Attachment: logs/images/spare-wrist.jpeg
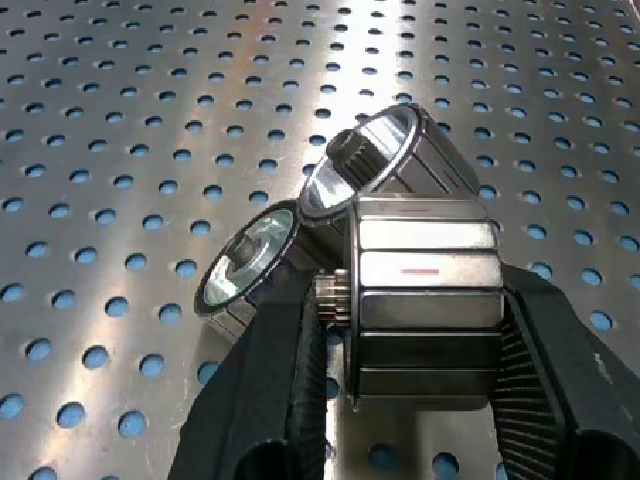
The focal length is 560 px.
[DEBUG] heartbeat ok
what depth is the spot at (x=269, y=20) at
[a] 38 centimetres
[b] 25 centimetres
[b] 25 centimetres
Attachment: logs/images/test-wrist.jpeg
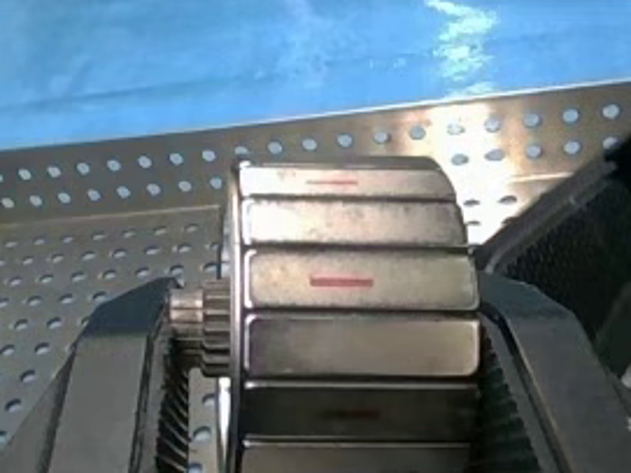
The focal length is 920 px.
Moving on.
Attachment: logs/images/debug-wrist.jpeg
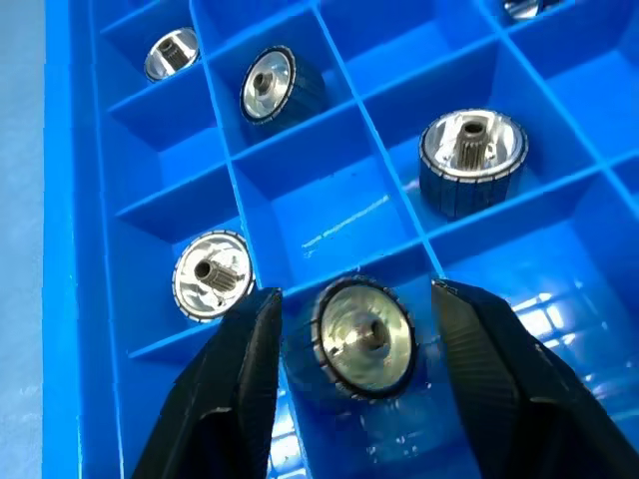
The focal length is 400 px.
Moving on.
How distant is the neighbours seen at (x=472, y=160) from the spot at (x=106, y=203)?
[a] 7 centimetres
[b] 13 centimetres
[b] 13 centimetres
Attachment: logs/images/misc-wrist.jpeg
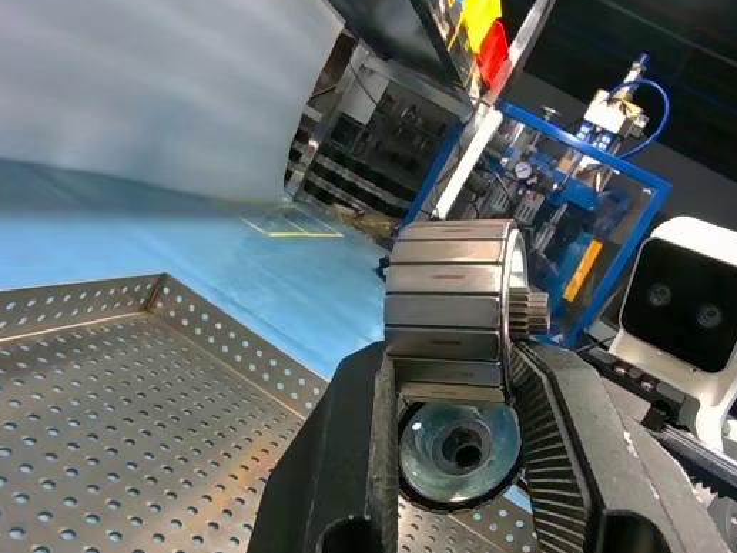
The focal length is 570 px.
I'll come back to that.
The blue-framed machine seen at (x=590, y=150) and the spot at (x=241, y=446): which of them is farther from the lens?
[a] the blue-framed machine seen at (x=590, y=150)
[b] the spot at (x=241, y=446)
[a] the blue-framed machine seen at (x=590, y=150)
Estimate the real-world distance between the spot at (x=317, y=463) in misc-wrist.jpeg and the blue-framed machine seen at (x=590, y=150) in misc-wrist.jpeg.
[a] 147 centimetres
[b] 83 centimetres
[a] 147 centimetres
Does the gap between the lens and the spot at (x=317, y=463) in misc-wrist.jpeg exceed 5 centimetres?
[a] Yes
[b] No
[a] Yes
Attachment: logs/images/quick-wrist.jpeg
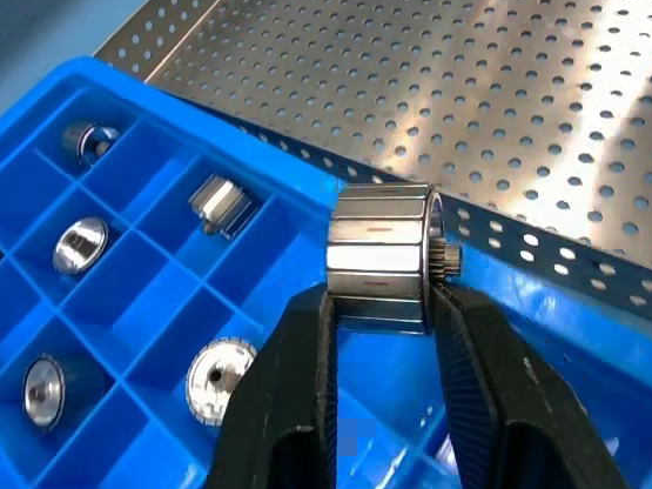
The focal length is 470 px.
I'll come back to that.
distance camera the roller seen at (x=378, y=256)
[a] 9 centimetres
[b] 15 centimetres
[a] 9 centimetres
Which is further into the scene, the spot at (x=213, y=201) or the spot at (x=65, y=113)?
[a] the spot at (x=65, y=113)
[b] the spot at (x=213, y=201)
[a] the spot at (x=65, y=113)
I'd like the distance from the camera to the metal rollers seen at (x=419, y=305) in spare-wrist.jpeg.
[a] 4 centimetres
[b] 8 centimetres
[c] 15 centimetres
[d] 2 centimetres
[b] 8 centimetres
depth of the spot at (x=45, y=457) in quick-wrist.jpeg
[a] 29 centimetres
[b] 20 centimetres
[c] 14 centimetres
[b] 20 centimetres
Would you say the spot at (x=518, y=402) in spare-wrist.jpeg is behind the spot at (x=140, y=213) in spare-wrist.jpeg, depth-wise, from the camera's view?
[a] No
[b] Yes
[a] No
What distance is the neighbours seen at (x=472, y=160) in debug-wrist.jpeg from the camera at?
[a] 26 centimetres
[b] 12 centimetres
[b] 12 centimetres
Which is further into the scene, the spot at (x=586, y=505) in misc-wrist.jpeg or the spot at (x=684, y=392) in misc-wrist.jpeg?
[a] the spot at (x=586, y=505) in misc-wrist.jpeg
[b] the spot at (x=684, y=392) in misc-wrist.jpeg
[b] the spot at (x=684, y=392) in misc-wrist.jpeg
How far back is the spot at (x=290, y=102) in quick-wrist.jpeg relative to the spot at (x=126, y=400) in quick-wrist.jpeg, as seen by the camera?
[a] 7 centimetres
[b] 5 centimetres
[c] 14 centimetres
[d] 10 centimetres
[c] 14 centimetres
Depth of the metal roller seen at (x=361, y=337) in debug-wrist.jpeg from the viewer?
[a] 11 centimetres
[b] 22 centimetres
[a] 11 centimetres
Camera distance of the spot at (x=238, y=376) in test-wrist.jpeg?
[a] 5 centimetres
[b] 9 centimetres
[b] 9 centimetres
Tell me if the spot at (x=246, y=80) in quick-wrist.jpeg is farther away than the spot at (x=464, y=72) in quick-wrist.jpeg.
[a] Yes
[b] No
[a] Yes
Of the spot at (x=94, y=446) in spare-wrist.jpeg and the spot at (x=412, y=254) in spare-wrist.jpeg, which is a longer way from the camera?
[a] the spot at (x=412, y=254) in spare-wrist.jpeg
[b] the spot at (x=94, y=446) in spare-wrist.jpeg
[b] the spot at (x=94, y=446) in spare-wrist.jpeg
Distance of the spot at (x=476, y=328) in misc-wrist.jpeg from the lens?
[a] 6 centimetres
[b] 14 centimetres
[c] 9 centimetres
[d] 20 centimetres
[c] 9 centimetres
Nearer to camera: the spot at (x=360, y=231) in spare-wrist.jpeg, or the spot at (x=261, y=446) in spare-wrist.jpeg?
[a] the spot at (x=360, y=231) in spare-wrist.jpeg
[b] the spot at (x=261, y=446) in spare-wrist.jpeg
[b] the spot at (x=261, y=446) in spare-wrist.jpeg
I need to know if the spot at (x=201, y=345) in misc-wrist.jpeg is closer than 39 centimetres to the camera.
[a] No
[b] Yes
[a] No
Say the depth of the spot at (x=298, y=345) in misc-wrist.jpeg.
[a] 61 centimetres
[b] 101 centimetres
[a] 61 centimetres
